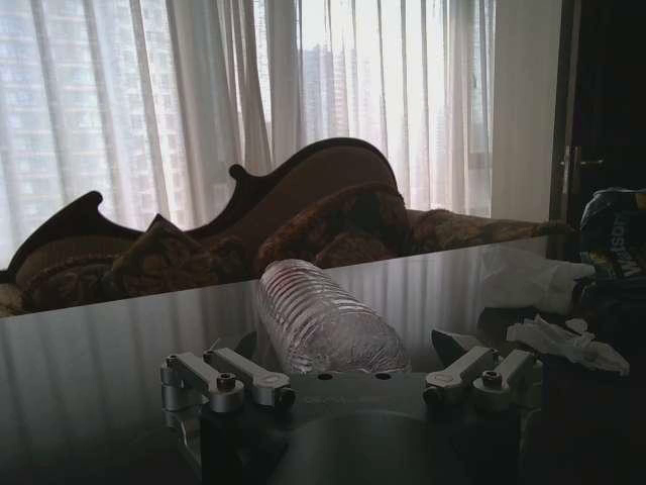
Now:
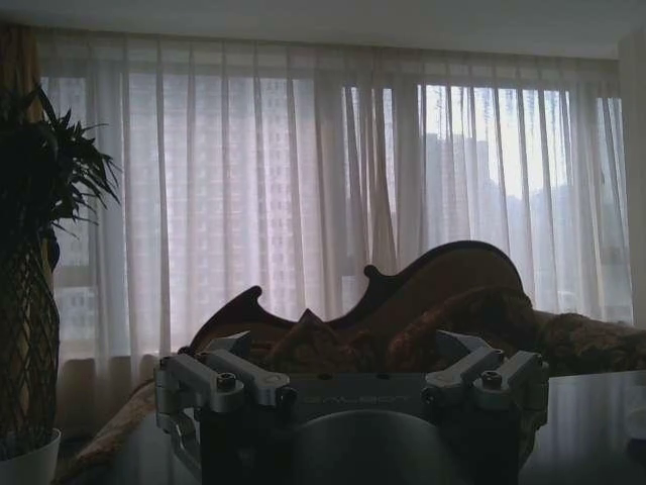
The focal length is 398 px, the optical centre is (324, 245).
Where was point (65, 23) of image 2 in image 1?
out of view
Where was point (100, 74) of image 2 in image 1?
out of view
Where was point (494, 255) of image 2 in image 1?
[369, 152]
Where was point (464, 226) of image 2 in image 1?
[342, 125]
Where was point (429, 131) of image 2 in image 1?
[305, 16]
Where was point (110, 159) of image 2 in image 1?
out of view
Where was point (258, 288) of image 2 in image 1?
[97, 194]
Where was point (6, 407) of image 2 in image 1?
out of view
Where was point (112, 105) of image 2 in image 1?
out of view
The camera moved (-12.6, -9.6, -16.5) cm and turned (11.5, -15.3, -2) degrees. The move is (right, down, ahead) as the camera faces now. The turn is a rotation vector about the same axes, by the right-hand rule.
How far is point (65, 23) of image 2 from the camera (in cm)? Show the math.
Same point in image 1: out of view, so can't triangulate
Estimated depth ≈ 211.8 cm
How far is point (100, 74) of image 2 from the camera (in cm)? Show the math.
Same point in image 1: out of view, so can't triangulate
Estimated depth ≈ 231.4 cm
